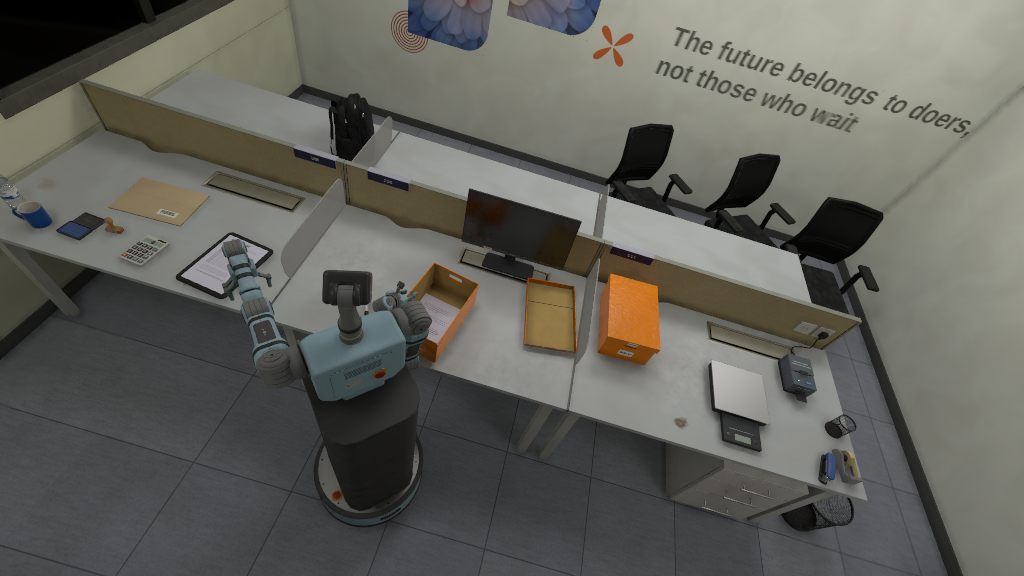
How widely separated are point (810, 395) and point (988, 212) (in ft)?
7.017

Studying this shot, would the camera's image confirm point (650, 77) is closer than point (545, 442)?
No

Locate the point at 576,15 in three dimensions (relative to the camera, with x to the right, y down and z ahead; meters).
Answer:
(0.478, -2.021, 3.343)

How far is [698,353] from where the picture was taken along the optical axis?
91.35 inches

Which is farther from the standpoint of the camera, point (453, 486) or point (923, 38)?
point (923, 38)

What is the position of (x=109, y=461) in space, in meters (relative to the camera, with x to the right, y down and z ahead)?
(-1.927, 0.831, 2.158)

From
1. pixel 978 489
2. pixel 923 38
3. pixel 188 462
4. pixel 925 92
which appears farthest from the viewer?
pixel 925 92

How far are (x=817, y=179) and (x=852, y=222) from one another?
867 mm

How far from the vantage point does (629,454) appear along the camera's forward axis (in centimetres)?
270.4

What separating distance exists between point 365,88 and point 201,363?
2.816 metres

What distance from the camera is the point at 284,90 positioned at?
158.66 inches

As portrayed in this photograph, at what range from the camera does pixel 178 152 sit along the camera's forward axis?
2.496 meters

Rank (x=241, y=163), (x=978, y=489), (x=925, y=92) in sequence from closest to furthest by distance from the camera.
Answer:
1. (x=241, y=163)
2. (x=978, y=489)
3. (x=925, y=92)

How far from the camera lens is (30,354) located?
2.384m

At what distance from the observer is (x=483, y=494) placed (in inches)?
94.50

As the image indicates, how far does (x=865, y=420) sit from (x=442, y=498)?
301.6 cm

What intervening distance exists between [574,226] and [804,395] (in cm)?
141.8

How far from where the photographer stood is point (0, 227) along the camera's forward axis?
1.977 metres

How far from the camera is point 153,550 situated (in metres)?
1.985

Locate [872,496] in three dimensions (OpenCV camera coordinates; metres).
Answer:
(2.281, 1.319, 2.853)

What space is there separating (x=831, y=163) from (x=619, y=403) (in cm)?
315.6

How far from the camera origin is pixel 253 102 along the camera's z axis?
2871mm

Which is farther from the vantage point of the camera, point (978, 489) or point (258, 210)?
point (978, 489)
